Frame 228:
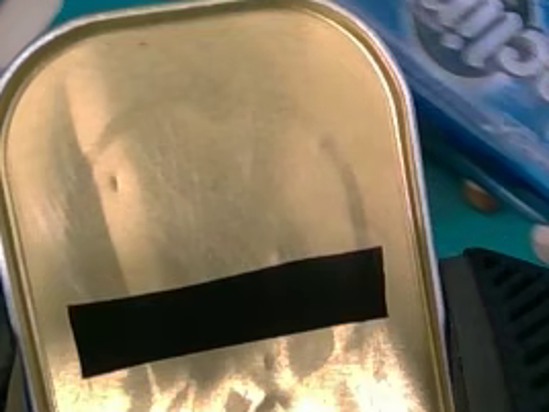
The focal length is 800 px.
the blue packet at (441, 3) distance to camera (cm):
13.4
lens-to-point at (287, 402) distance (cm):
10.7
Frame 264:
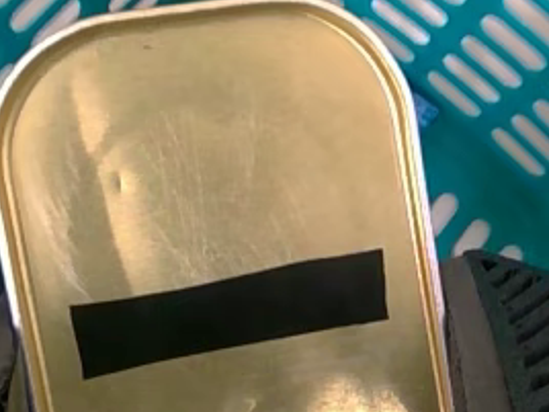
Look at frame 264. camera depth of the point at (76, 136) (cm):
10.7
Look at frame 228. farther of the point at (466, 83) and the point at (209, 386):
point at (466, 83)
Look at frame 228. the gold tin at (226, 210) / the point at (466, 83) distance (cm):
5.4
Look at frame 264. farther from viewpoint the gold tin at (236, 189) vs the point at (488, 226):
point at (488, 226)
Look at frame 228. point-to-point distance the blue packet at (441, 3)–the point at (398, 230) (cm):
4.7
